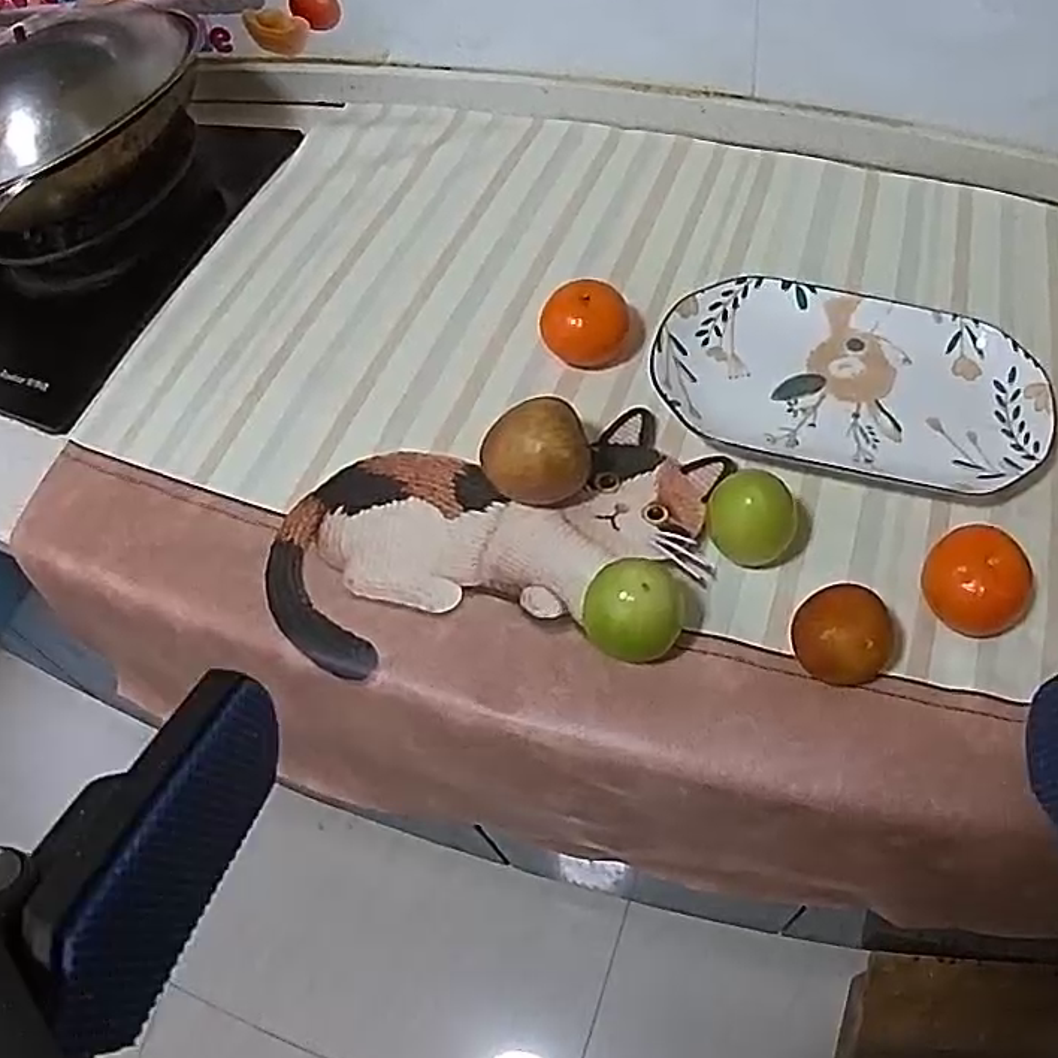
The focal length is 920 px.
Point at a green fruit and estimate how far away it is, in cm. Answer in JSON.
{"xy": [753, 516], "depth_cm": 51.6}
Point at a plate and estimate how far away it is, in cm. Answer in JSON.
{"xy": [777, 368], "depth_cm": 63.9}
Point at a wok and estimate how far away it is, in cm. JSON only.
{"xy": [39, 124], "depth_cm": 61.6}
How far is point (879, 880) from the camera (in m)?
0.510
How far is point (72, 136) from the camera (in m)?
0.621
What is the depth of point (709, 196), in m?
0.780
